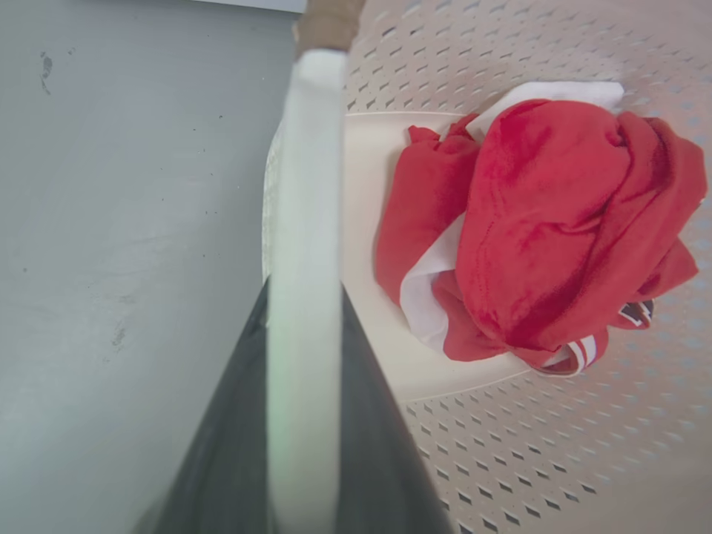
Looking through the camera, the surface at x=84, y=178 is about 35.8 cm away.
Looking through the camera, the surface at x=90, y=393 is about 35.8 cm away.
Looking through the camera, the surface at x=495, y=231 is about 21.3 cm away.
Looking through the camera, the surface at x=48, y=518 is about 34.8 cm away.
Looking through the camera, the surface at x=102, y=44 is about 35.2 cm away.
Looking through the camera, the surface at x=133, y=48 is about 36.3 cm away.
